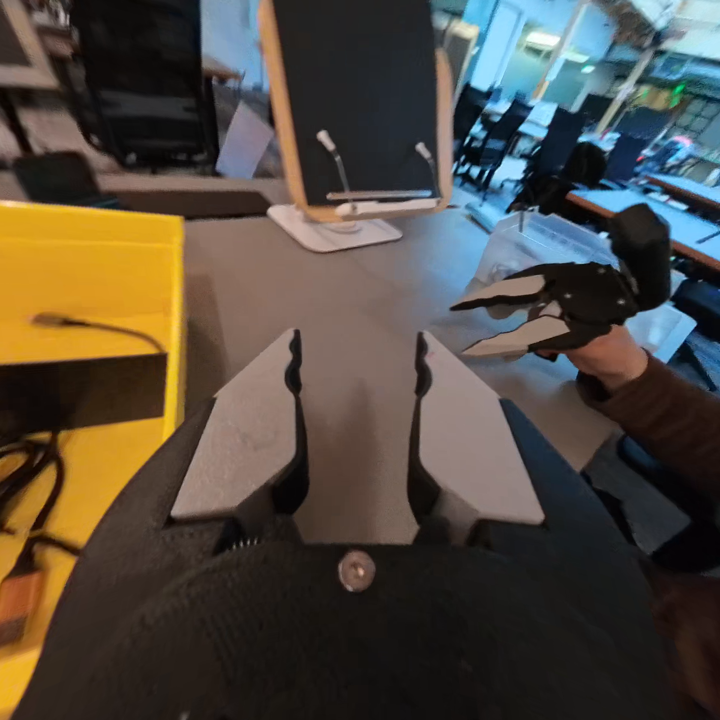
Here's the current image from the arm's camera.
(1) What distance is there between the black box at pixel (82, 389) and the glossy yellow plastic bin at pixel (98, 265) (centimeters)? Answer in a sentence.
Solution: Measured in 3D, the distance from the black box at pixel (82, 389) to the glossy yellow plastic bin at pixel (98, 265) is 13.0 centimeters.
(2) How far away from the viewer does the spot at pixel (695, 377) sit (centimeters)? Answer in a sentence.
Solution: The camera's distance to the spot at pixel (695, 377) comes out to 200.3 centimeters.
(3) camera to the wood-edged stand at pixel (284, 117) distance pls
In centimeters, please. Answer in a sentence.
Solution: The camera sees the wood-edged stand at pixel (284, 117) at a depth of 34.4 centimeters.
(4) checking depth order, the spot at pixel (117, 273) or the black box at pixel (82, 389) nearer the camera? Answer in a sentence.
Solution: Comparing the spot at pixel (117, 273) with the black box at pixel (82, 389), the nearer to the camera is the black box at pixel (82, 389).
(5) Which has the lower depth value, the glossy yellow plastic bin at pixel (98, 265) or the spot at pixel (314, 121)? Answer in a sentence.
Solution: Looking at the glossy yellow plastic bin at pixel (98, 265) and the spot at pixel (314, 121), what sits nearer the lens is the glossy yellow plastic bin at pixel (98, 265).
